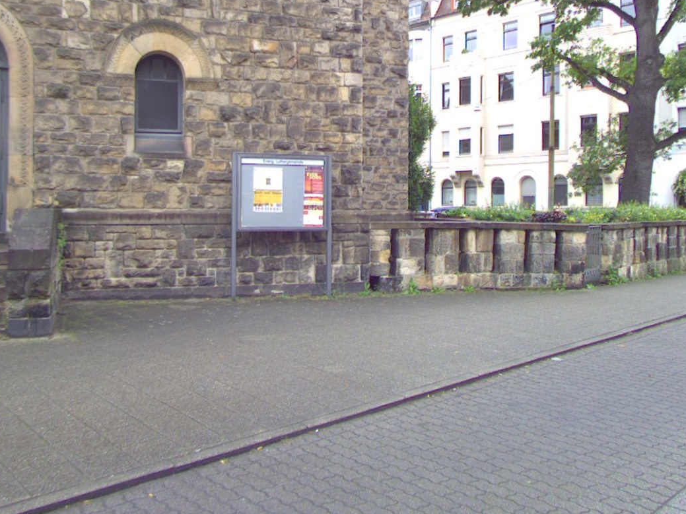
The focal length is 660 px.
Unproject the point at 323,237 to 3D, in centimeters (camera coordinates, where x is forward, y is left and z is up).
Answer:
(977, 29, 28)

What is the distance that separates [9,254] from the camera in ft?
20.6

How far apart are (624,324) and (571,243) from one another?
10.7ft

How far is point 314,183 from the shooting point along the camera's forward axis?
371 inches

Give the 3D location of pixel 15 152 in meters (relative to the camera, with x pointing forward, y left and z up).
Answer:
(8.30, 4.32, 1.31)

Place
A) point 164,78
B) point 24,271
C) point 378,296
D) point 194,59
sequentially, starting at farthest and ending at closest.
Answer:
point 164,78 → point 378,296 → point 194,59 → point 24,271

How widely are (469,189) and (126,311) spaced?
4467 cm

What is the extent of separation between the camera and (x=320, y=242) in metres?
9.76

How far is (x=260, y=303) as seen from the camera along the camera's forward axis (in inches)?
343

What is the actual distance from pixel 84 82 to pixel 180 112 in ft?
4.50

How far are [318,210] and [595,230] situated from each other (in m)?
5.52

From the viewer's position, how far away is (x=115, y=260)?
343 inches

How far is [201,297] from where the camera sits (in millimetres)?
9106

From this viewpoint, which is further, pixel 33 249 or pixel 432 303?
pixel 432 303

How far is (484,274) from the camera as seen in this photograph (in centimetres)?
1076

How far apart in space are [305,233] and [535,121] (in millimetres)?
39525

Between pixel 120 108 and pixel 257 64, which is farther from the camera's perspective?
pixel 257 64

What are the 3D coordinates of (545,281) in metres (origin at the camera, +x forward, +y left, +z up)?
(11.17, -3.33, -0.38)

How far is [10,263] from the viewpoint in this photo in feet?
20.6

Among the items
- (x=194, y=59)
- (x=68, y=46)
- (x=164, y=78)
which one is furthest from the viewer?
(x=164, y=78)

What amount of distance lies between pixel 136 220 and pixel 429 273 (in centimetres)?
453

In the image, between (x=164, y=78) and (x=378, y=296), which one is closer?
(x=378, y=296)

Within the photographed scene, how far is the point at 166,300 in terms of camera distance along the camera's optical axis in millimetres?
8810
